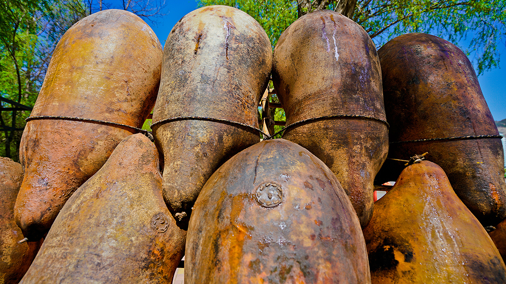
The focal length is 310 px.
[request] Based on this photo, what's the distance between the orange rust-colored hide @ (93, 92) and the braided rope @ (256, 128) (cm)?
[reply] 53.0 cm
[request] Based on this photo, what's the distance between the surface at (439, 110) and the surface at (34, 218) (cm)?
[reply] 127.4 cm
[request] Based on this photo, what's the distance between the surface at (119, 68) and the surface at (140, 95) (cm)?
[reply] 10.6 cm
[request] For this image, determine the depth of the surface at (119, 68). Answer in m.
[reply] 1.014 m
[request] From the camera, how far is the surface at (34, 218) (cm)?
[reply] 87.7 cm
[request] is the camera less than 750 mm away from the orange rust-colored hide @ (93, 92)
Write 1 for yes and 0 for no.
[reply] 0
